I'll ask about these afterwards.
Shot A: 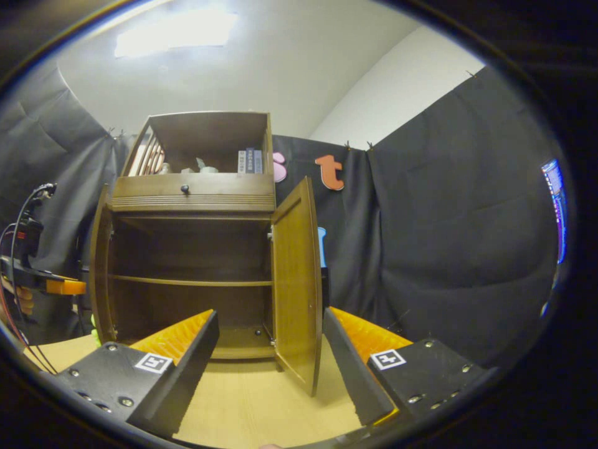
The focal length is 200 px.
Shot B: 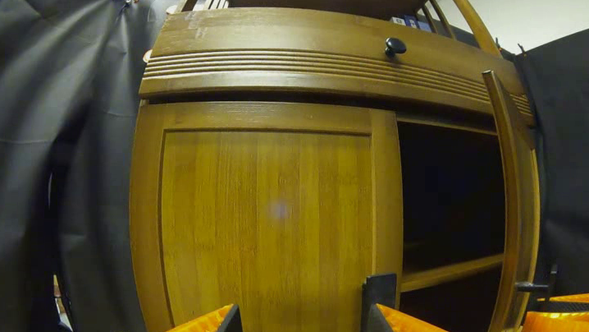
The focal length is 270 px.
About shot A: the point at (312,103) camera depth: 211 cm
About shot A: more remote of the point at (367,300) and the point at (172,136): the point at (367,300)
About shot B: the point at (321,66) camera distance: 24 cm
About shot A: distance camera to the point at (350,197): 122 cm
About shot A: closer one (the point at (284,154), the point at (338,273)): the point at (338,273)
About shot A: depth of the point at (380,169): 126 cm
